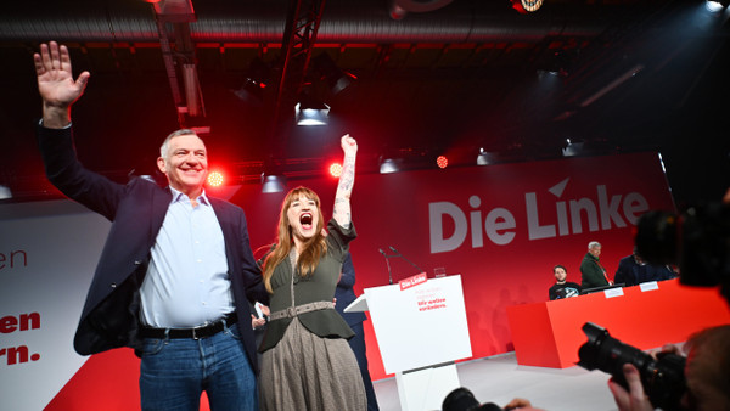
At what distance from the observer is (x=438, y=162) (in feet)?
25.0

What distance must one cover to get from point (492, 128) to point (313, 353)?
23.6 feet

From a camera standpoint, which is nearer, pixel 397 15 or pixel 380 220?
pixel 397 15

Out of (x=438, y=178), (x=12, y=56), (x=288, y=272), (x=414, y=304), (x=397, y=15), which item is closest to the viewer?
(x=288, y=272)

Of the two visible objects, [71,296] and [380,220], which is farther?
[380,220]

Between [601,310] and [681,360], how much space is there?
5.20 metres

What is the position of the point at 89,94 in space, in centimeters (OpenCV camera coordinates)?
(-381, -154, 648)

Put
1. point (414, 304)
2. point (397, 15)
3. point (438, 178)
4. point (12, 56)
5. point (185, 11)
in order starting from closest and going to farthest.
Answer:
point (414, 304)
point (185, 11)
point (397, 15)
point (12, 56)
point (438, 178)

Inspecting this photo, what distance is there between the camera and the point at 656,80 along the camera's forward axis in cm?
823

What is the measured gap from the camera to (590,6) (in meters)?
5.62

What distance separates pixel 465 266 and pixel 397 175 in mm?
1776

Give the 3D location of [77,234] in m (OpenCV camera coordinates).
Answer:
(-3.70, 0.37, 6.03)

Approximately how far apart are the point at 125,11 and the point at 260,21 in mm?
1238

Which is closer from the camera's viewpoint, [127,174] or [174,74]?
[174,74]

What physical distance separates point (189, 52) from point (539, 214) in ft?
19.6

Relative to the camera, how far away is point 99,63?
20.4ft

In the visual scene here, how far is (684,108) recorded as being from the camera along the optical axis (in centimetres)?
862

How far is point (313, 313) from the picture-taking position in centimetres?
175

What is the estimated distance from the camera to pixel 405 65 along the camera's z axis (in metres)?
7.16

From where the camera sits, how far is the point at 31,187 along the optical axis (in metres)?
6.00

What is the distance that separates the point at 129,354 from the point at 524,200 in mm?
6317

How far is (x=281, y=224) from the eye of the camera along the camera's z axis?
203 centimetres

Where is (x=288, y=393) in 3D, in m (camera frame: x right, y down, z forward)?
(-0.27, 0.66, 1.66)
